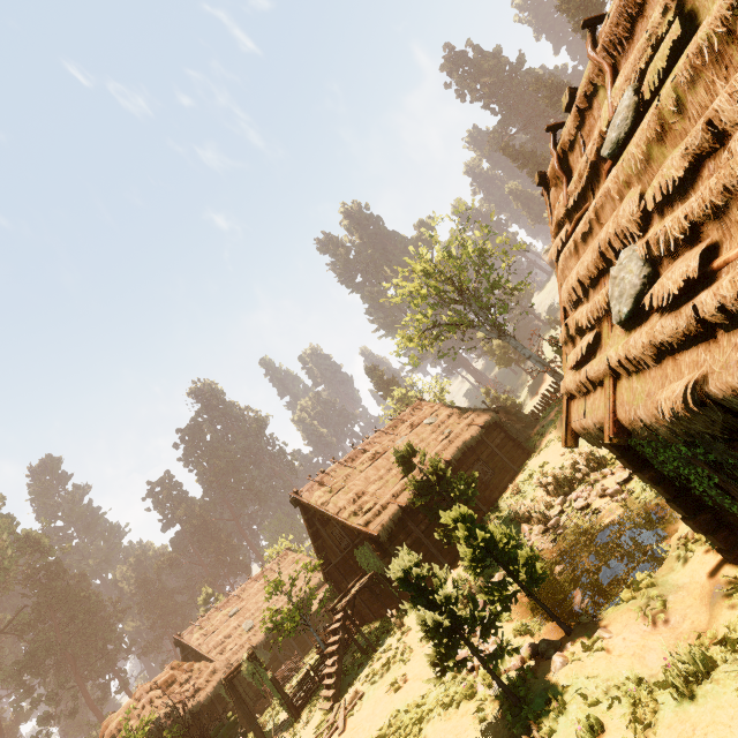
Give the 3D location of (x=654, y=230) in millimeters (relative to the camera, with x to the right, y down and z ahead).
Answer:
(3701, -1802, 4785)

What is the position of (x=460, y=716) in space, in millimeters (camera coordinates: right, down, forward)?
(2158, 8185, 8688)

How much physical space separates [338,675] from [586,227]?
17.3m

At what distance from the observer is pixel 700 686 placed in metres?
5.19

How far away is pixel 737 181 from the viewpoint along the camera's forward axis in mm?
3398

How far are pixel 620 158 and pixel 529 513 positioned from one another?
15.4 m

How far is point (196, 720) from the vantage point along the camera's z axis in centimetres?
2130

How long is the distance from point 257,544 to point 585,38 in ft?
312

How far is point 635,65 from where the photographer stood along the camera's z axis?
4.97m

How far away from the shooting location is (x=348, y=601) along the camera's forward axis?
16.2 metres

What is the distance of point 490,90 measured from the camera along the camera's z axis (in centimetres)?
6781

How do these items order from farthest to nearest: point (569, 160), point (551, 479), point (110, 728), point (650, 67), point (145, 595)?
point (145, 595) → point (110, 728) → point (551, 479) → point (569, 160) → point (650, 67)

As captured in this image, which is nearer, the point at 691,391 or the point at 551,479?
the point at 691,391

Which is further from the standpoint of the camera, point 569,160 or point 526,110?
point 526,110

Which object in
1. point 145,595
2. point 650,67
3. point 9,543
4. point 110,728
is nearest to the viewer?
point 650,67

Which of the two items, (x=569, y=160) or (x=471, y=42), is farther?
(x=471, y=42)

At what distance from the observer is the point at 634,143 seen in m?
4.95

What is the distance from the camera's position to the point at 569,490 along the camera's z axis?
53.1 feet

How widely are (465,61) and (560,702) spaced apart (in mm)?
92047

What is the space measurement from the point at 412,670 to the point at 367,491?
27.2 feet

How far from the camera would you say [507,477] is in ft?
71.7

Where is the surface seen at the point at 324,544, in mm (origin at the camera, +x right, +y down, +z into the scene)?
(-2669, 10574, 22188)

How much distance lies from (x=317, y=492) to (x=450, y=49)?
282 ft
